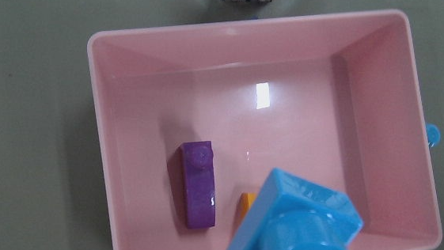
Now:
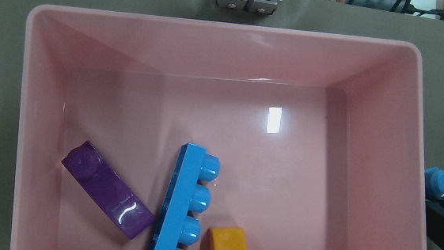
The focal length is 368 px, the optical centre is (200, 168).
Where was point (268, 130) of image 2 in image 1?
[284, 103]
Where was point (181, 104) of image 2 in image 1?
[208, 93]
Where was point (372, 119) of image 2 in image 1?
[372, 79]
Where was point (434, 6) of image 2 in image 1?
out of view
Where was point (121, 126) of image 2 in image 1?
[162, 121]
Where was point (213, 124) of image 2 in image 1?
[238, 106]
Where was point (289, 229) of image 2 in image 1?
hidden
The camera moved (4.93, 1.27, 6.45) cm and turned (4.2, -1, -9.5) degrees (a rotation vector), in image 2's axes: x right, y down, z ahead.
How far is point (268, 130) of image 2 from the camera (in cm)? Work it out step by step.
Same point in image 1: (284, 103)
Lens distortion: small
Without the rotation = (284, 103) rotated by (-4.2, 1, 9.5) degrees = (297, 145)
Shift in x = 297 - 268 = 29 px
Pixels from centre = 297 - 200 = 97 px
Depth = (focal length × move right - pixels from centre × move ahead) / shift = (368 × 4.93 - 97 × 6.45) / 29 = (1814.24 - 625.65) / 29 = 1188.59 / 29 = 41.0 cm
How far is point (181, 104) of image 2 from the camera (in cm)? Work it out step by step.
Same point in image 1: (208, 93)
Lens distortion: small
Without the rotation = (208, 93) rotated by (-4.2, 1, 9.5) degrees = (224, 123)
Shift in x = 224 - 181 = 43 px
Pixels from centre = 224 - 200 = 24 px
Depth = (focal length × move right - pixels from centre × move ahead) / shift = (368 × 4.93 - 24 × 6.45) / 43 = (1814.24 - 154.8) / 43 = 1659.44 / 43 = 38.6 cm
